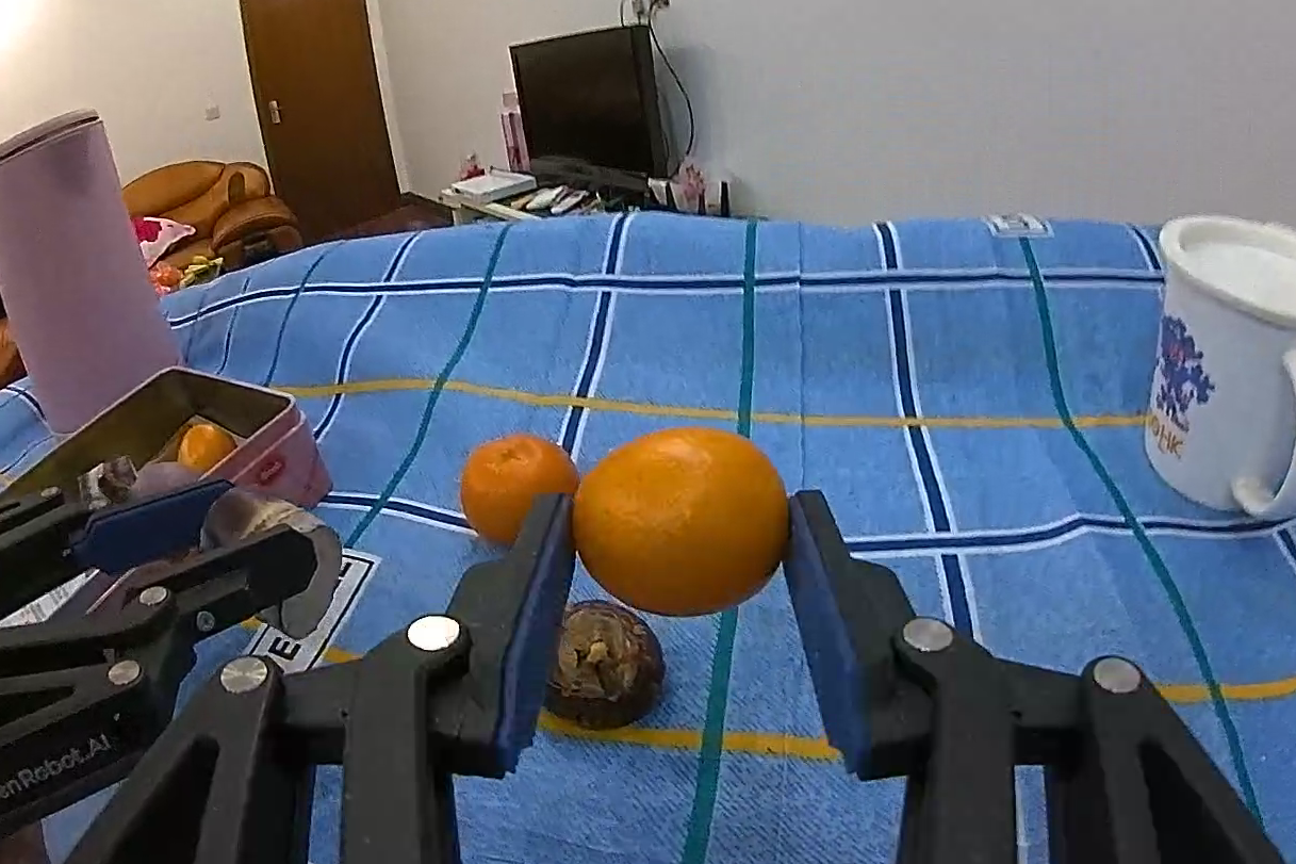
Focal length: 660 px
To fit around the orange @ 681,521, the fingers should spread 3.8 cm.
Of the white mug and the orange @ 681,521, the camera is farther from the white mug.
